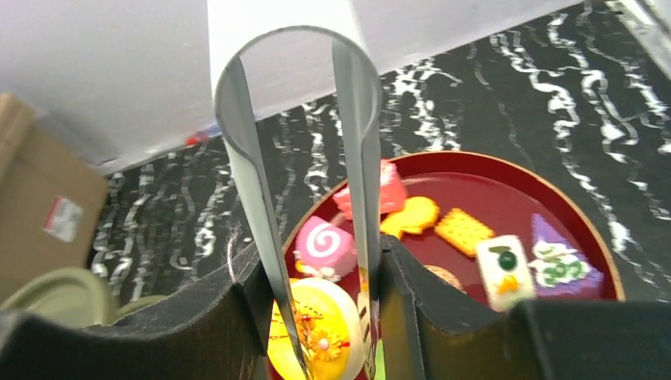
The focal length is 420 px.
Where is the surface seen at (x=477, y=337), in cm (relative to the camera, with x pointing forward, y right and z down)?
(4.3, 1.5, 1.6)

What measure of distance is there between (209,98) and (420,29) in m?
0.310

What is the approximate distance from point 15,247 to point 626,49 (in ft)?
2.337

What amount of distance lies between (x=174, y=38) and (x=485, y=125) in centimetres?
39.6

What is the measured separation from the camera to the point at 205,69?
570mm

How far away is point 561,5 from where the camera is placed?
50.2 centimetres

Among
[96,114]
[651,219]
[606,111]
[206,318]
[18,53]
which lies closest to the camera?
[206,318]

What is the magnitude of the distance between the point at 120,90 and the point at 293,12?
2.004 feet

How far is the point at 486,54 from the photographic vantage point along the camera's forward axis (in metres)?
0.508

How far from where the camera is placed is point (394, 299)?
0.093 metres

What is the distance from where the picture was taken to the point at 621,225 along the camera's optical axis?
34.4cm

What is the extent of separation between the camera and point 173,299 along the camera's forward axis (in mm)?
87

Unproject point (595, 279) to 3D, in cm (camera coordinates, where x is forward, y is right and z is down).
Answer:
(30.0, 19.3, 6.6)

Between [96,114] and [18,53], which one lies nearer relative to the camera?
[18,53]

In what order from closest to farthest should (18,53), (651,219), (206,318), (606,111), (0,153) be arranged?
(206,318)
(651,219)
(606,111)
(0,153)
(18,53)

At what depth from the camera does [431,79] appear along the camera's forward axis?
521mm

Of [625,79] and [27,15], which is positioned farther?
[27,15]

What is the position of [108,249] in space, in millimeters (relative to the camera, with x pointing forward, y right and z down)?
(584, -315, 83)

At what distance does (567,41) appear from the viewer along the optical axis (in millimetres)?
469

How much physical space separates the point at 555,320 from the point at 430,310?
0.046m

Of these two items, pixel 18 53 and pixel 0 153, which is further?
pixel 18 53

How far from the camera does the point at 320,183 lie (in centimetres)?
50.1

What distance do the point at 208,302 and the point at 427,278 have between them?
0.162 ft
